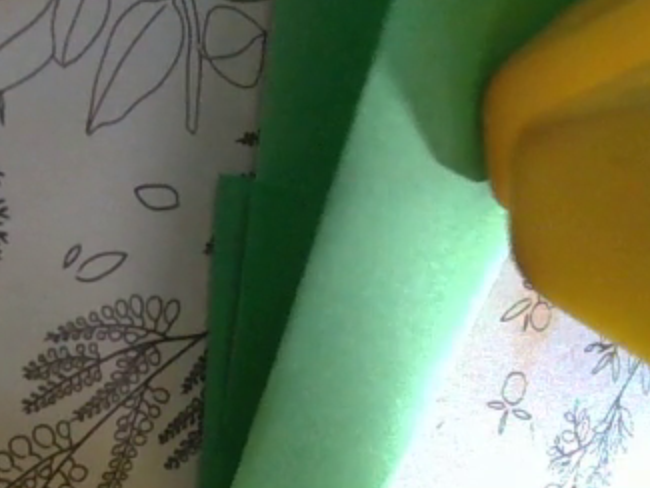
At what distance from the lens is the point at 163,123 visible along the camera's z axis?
87 millimetres

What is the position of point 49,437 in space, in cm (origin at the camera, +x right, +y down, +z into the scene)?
(-2.9, 2.0, 7.9)

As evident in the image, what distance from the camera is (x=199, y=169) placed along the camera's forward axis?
0.296 feet

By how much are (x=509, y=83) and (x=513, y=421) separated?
0.07m

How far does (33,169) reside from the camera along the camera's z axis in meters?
0.08

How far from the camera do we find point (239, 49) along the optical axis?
9.3cm

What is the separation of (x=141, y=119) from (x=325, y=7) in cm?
2.6

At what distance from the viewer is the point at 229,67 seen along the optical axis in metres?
0.09

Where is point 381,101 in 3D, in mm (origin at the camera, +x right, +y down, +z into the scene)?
(6, -16, 92)

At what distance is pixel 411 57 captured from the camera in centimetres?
9.2

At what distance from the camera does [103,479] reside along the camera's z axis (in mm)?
83

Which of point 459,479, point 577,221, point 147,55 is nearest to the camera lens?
point 577,221

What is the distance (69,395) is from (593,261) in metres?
0.05

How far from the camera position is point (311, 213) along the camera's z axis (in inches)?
3.65

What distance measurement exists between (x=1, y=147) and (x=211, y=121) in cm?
2.5

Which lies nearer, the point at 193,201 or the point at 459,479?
the point at 193,201

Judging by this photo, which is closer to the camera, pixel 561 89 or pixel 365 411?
pixel 561 89

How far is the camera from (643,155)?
0.192ft

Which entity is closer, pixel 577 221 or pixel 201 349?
pixel 577 221

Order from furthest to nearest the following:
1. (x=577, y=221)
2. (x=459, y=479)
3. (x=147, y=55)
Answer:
(x=459, y=479), (x=147, y=55), (x=577, y=221)

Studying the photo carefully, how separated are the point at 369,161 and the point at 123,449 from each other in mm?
43

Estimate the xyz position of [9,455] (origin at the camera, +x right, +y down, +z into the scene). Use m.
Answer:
(-0.033, 0.022, 0.076)

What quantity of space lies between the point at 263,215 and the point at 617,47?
4.0cm
